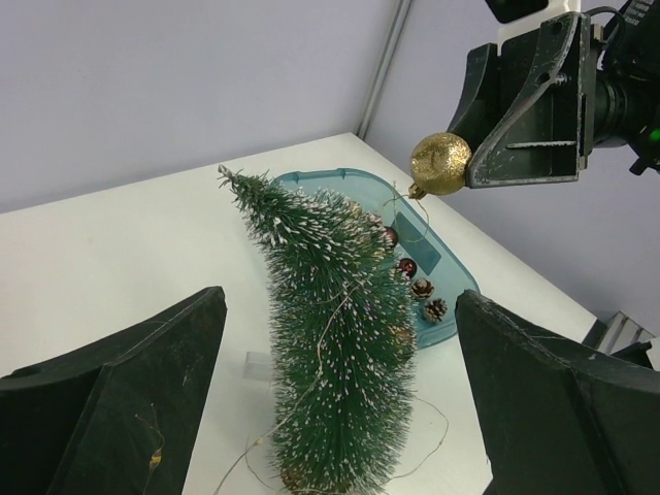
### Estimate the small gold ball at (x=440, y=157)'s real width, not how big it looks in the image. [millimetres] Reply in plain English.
The real-world width of the small gold ball at (x=440, y=157) is close to 32 mm.

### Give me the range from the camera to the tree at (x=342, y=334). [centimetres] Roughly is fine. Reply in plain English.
Seen from the camera, the tree at (x=342, y=334) lies at a depth of 22 cm.

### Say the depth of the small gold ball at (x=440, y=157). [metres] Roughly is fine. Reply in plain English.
Seen from the camera, the small gold ball at (x=440, y=157) lies at a depth of 0.23 m.

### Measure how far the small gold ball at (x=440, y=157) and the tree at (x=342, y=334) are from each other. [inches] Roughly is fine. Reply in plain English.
The tree at (x=342, y=334) lies at a distance from the small gold ball at (x=440, y=157) of about 4 in.

